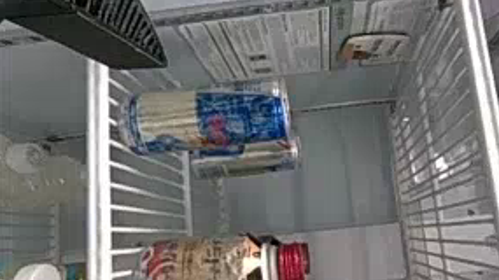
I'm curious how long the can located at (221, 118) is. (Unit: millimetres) 135
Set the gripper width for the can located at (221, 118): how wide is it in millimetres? 44
